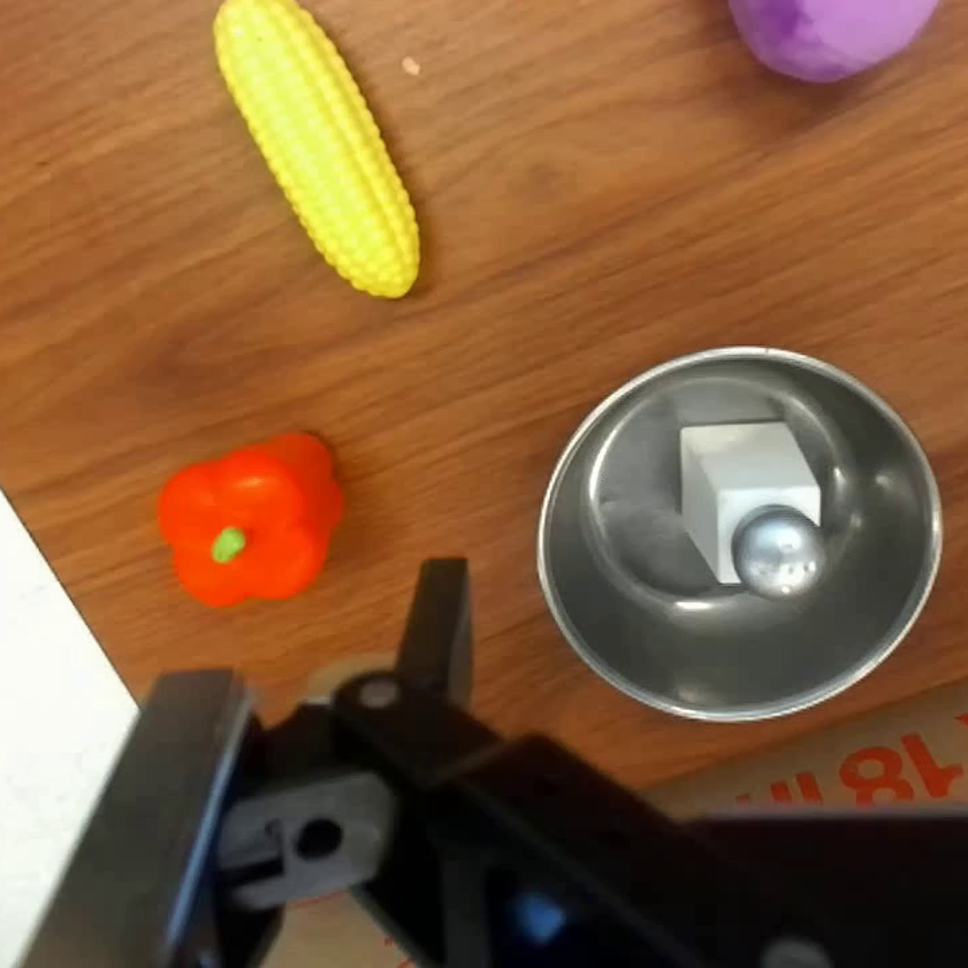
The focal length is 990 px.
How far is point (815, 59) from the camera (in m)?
0.255
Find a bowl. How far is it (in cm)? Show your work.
Location: (721, 667)
Endpoints: (538, 534), (941, 534)
Apparent size = 941 - 538 = 403 px
Real size ≈ 12.6 cm
Depth = focal length · real size / apparent size = 990 · 12.6 / 403 = 31.0 cm
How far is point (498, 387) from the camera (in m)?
0.339
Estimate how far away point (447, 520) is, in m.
0.355
